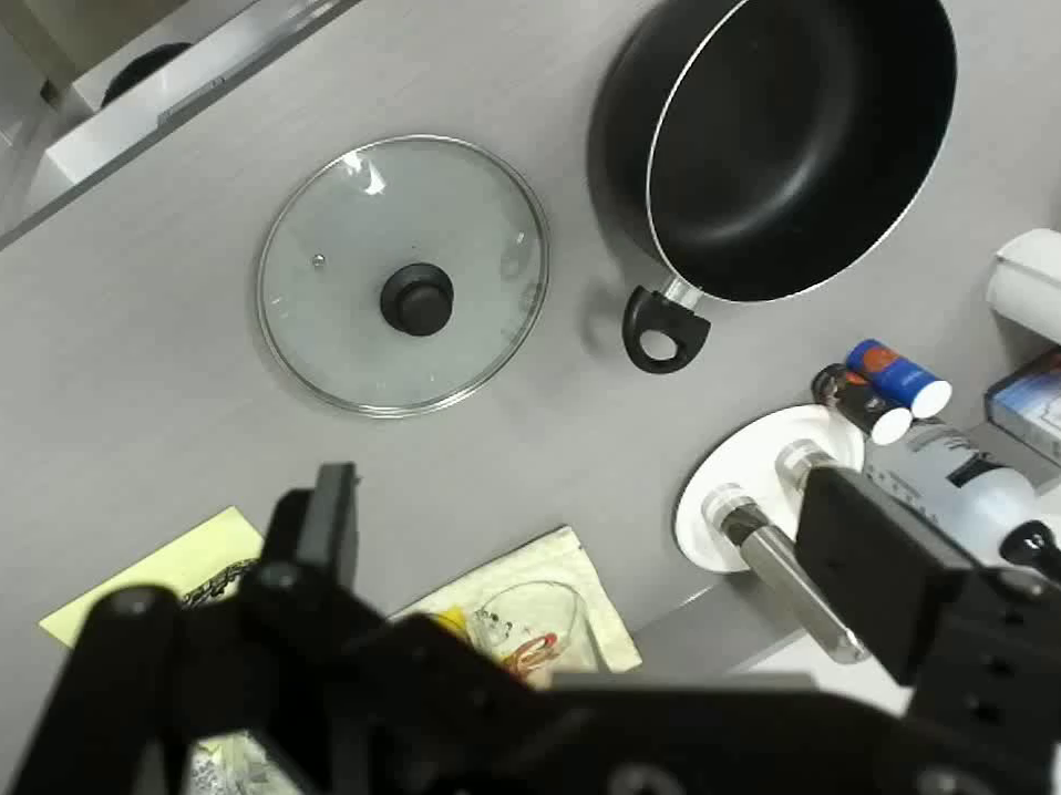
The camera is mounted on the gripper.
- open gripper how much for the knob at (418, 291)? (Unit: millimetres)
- 59 millimeters
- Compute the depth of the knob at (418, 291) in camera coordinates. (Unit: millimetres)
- 650 millimeters
